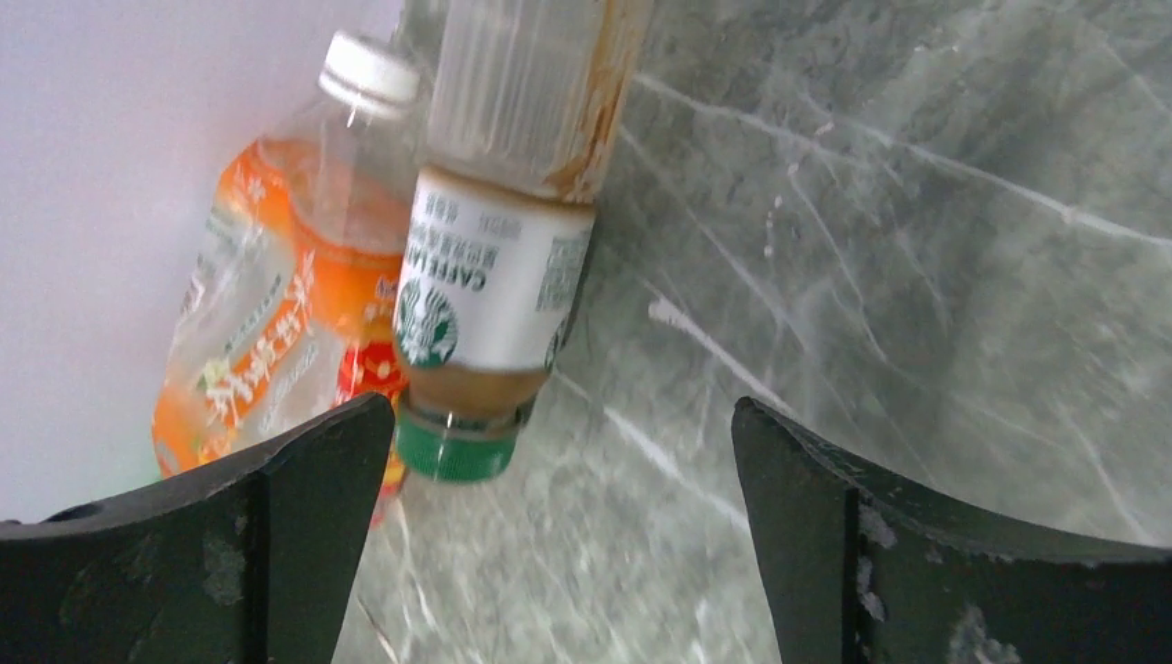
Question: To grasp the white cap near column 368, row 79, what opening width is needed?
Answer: 0.8 inches

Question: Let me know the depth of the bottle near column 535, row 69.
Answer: 6.0 inches

